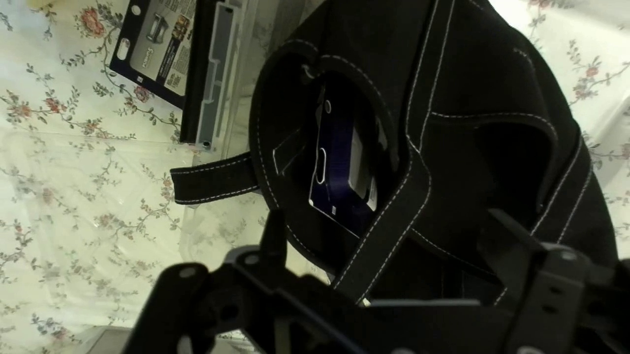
What's the camera's distance to the point at (18, 172)?
Answer:
I'd estimate 63.9 cm.
For the similar package at pixel (157, 49) and the black bin latch at pixel (196, 73), which is farther from the camera?
Answer:
The similar package lies farther out.
closer one? the point at (246, 266) / the bag at pixel (458, 78)
Answer:
The point at (246, 266) is closer to the camera.
The point at (349, 290) — depth?
Answer:
About 26.2 cm.
From the viewpoint of this shot, is the point at (148, 264) under 200 cm away? Reply YES or NO.
Answer:
YES
From this vantage point, how far off is the point at (150, 202)?
Answer:
The point at (150, 202) sits about 64.6 cm away.
Camera distance of the point at (590, 148)?
Answer:
The camera is 52.5 cm from the point at (590, 148).
Roughly how far is the similar package at pixel (157, 49) from the bag at pixel (458, 78) in the actual scene?
Answer:
The distance is about 40.3 cm.
